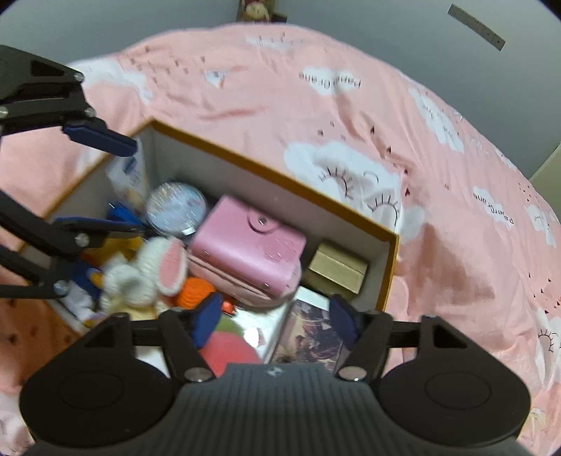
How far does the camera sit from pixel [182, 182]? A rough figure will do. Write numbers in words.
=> Twenty-nine centimetres
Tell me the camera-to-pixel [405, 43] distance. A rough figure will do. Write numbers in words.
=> One hundred eighteen centimetres
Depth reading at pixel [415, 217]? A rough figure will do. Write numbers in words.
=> Thirty-one centimetres
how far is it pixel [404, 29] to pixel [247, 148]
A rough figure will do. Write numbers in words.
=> One hundred sixty-two centimetres
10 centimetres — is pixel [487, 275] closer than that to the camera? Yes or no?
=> No
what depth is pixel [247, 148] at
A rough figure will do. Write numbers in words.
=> Thirty-four centimetres
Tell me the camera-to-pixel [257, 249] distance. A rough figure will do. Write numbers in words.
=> Twenty-five centimetres
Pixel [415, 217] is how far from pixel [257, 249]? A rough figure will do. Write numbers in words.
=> Twenty-one centimetres
